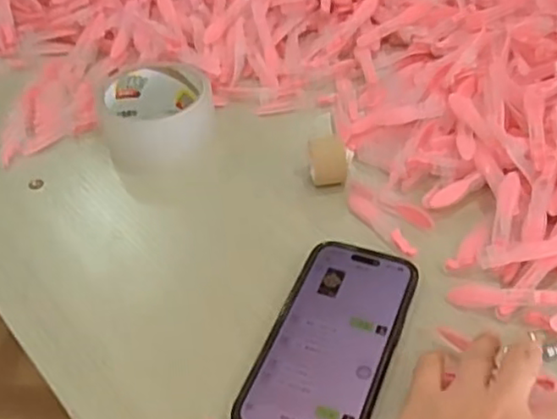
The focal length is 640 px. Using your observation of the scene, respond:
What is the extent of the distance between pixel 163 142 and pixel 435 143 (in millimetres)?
223

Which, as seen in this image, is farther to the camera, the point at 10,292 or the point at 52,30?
the point at 52,30

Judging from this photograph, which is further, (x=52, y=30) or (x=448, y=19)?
(x=52, y=30)

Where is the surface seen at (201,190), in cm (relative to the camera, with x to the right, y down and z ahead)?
(-6.1, -1.5, 52.4)

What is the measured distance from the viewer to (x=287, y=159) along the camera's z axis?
21.16 inches

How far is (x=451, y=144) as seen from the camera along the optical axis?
0.49 meters

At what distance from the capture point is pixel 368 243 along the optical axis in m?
0.46

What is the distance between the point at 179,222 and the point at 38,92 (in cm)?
21.5

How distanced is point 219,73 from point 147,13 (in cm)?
11.4

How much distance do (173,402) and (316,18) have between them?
0.43 m

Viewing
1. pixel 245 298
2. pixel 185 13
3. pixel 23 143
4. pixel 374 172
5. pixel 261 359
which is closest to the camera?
pixel 261 359

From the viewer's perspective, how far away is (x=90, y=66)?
64.6cm

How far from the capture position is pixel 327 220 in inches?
18.86

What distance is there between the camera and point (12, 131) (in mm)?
574

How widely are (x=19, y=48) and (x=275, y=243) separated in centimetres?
39.1

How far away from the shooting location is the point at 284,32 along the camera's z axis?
651 millimetres

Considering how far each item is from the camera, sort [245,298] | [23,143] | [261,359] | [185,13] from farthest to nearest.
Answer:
1. [185,13]
2. [23,143]
3. [245,298]
4. [261,359]

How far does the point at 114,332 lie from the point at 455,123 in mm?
302

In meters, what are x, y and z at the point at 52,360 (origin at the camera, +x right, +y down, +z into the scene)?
(-0.138, 0.093, 0.401)

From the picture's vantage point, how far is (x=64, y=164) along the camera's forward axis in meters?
0.56

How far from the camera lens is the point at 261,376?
1.239ft

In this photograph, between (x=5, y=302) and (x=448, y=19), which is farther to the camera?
(x=448, y=19)

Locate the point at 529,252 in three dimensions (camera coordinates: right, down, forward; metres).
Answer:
(0.168, 0.029, 0.419)
